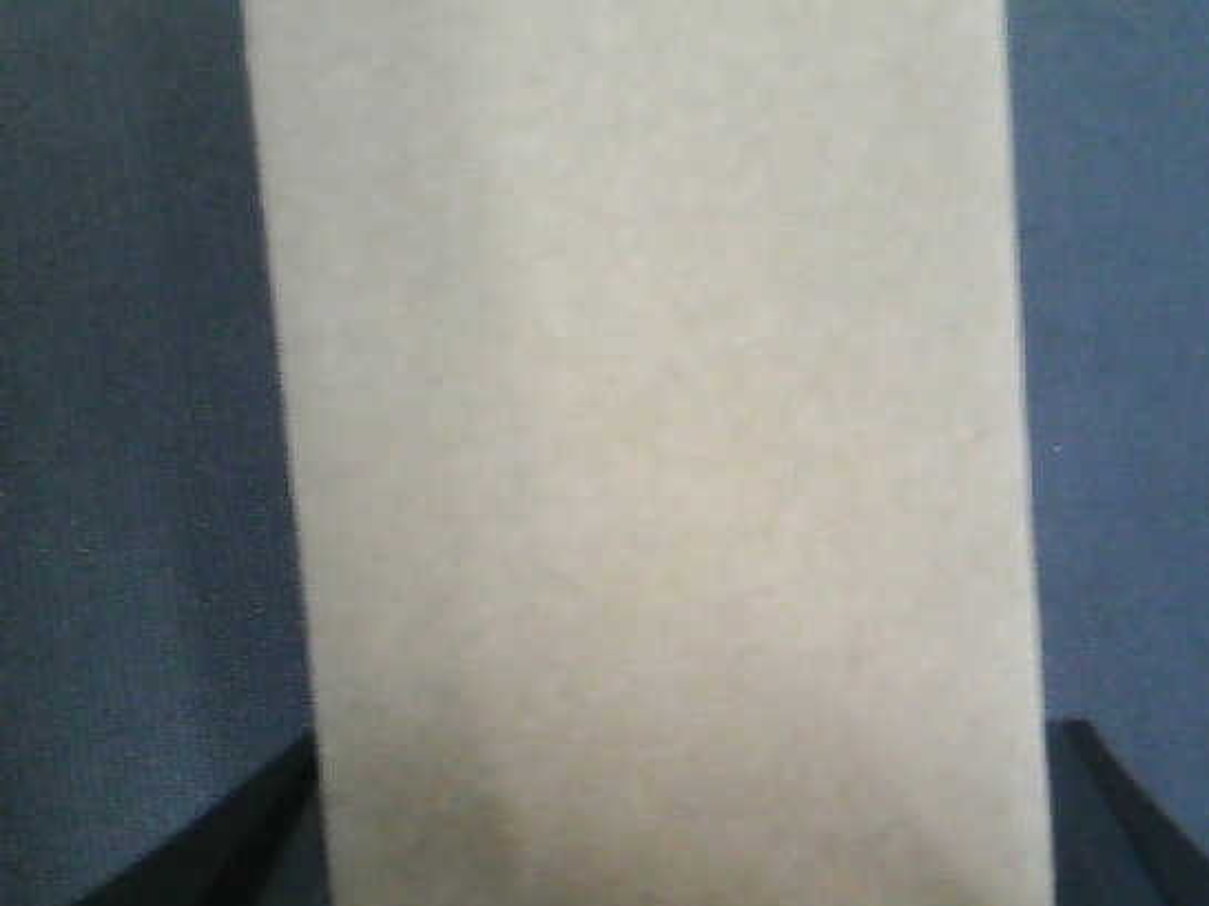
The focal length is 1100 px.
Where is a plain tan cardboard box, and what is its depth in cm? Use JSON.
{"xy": [647, 275], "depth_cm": 7.6}
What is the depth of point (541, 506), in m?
0.076
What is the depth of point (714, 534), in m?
0.075
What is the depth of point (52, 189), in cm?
26.5
